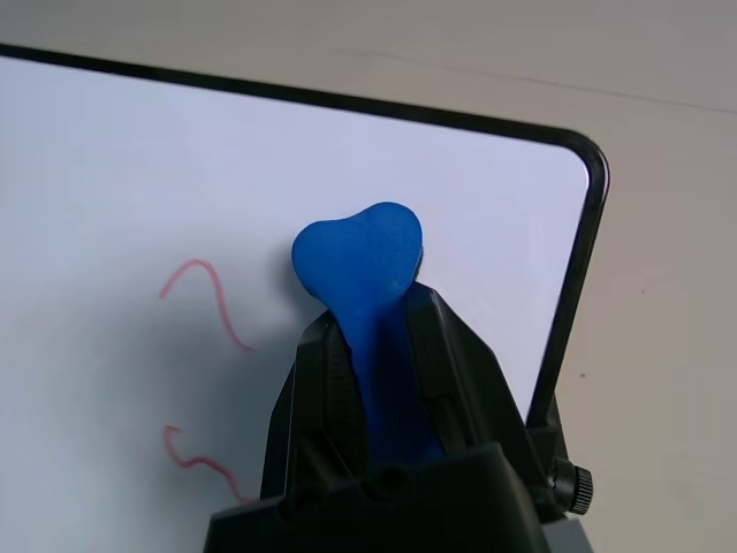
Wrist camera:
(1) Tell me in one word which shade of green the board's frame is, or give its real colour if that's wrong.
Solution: Black
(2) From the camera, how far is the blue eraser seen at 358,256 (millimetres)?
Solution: 127
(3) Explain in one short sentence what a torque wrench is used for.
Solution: A torque wrench is used to tighten a fastener to a set torque.
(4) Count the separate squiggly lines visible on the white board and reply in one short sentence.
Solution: There are two squiggly lines on the board.
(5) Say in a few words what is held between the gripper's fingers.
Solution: A blue object with a two-lobed end
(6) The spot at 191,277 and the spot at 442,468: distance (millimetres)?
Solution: 138
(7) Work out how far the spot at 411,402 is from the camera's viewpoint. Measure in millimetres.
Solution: 118
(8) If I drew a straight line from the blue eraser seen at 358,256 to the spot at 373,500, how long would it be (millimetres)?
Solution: 74
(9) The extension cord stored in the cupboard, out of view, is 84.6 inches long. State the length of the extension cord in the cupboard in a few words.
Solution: 84.6 inches
